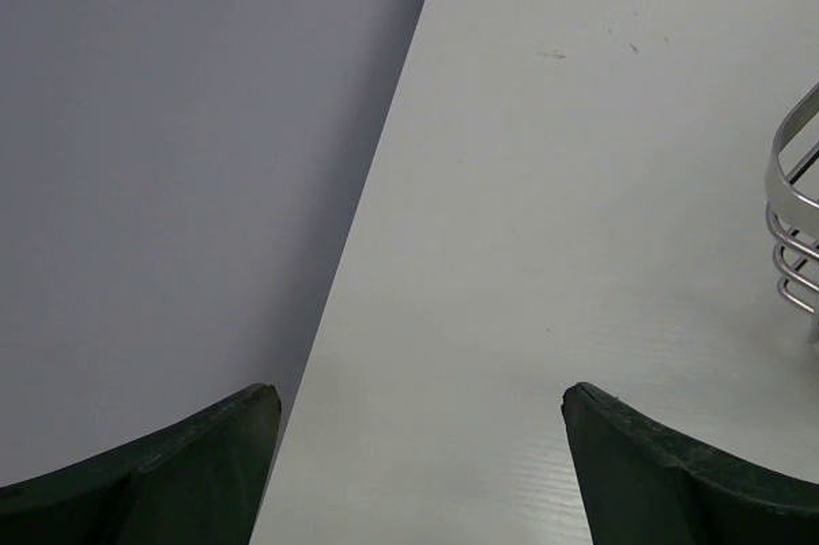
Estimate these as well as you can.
my fingertips and the dish rack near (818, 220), less than 200 millimeters apart? (yes/no)
Answer: Yes.
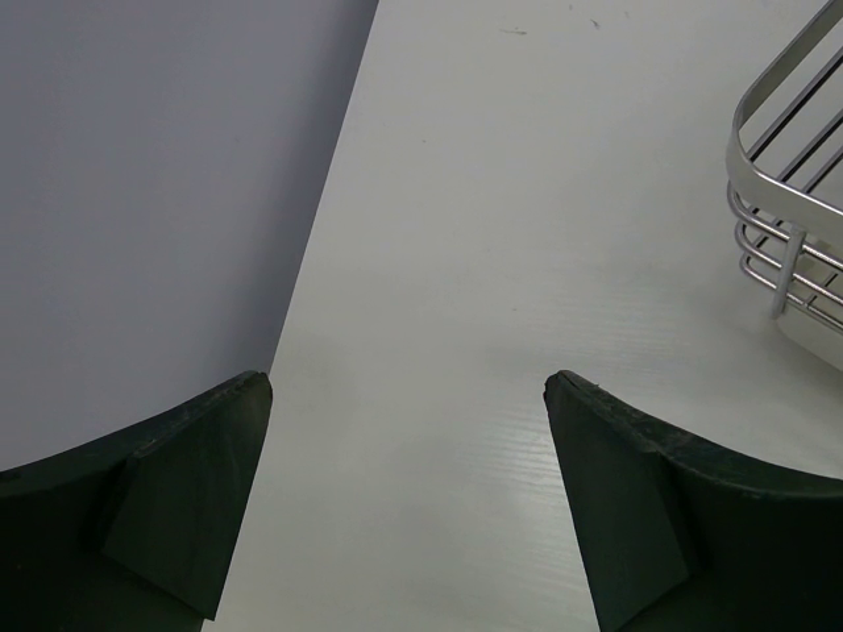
my fingertips and the dish rack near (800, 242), less than 270 millimeters apart? (yes/no)
Answer: Yes.
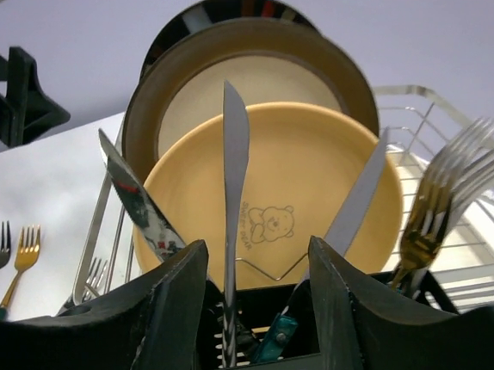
my fingertips and the dark green handle, less than 500 millimeters apart? (yes/no)
Answer: Yes.
